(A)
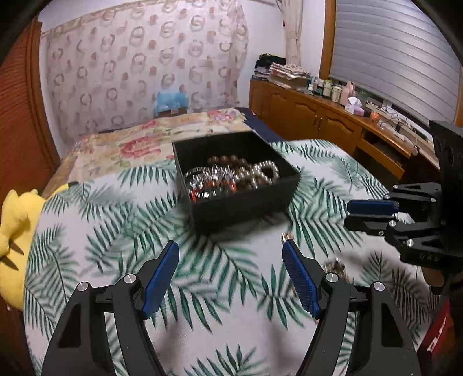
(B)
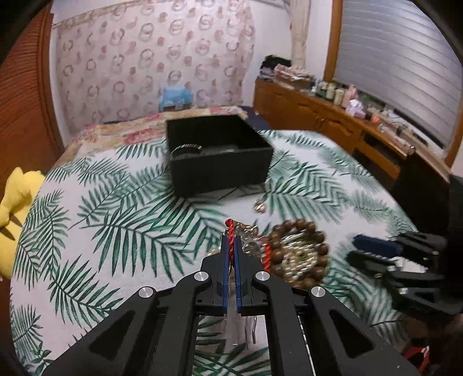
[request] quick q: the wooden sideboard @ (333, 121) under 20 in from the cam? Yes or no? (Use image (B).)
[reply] no
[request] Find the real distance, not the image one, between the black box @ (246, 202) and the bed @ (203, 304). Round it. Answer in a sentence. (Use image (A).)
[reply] The black box @ (246, 202) and the bed @ (203, 304) are 4 in apart.
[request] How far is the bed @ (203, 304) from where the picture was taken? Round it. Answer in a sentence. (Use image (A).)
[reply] The bed @ (203, 304) sits 6 in from the camera.
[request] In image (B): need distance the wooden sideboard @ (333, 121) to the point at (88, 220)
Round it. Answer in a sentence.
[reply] Taking depth into account, the wooden sideboard @ (333, 121) and the point at (88, 220) are 59 in apart.
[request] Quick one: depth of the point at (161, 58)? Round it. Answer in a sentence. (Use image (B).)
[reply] The depth of the point at (161, 58) is 54 in.
